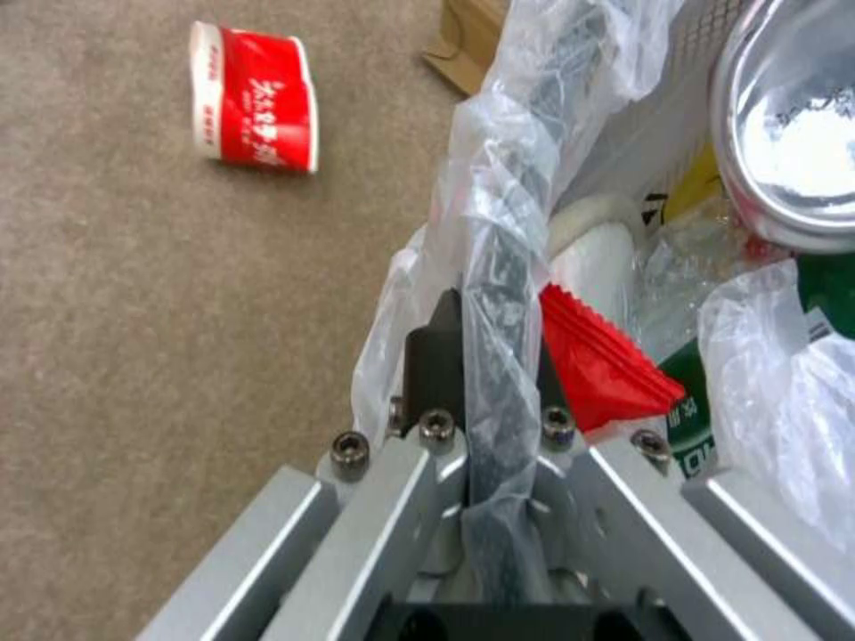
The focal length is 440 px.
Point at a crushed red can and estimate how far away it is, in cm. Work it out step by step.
Pixel: (254, 90)
Opposite edges: (193, 97), (314, 97)
Apparent span = 314 - 193 = 121 px
Actual span ~ 10.1 cm
Depth = focal length * actual span / apparent span = 440 * 10.1 / 121 = 36.7 cm
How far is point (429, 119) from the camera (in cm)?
49.6
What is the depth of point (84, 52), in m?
0.450
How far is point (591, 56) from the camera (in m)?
0.111
